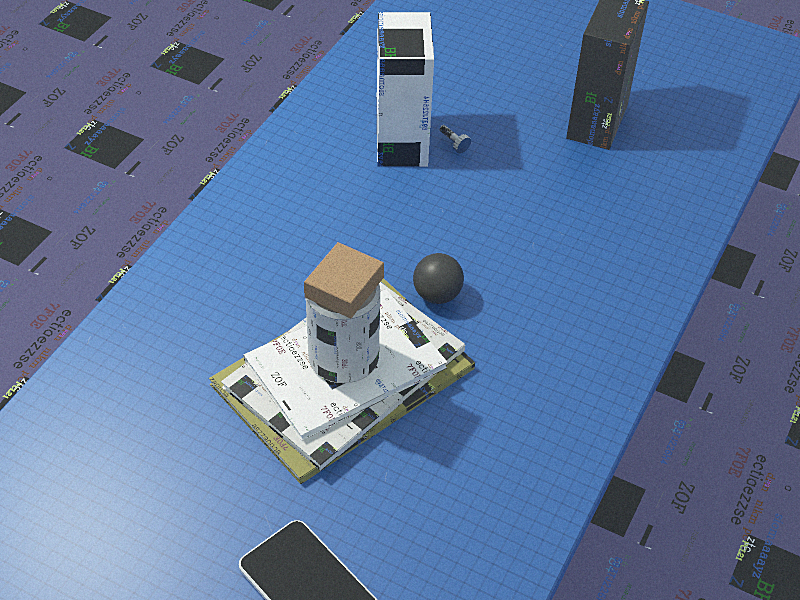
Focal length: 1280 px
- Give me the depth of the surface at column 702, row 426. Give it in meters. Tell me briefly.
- The surface at column 702, row 426 sits about 2.32m away.
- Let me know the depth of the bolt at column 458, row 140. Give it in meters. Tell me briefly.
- Depth: 1.58m.
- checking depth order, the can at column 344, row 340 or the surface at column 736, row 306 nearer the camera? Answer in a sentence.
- It looks like the can at column 344, row 340 is nearer.
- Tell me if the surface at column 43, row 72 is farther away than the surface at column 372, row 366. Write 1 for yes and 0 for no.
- 1
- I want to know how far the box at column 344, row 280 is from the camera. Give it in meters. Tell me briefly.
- That's 1.23m.
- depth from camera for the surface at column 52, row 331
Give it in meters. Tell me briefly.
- It's roughly 2.43m from the lens.
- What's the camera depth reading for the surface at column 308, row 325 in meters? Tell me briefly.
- Depth: 1.28m.
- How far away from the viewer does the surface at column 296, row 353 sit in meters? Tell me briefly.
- The surface at column 296, row 353 sits about 1.34m away.
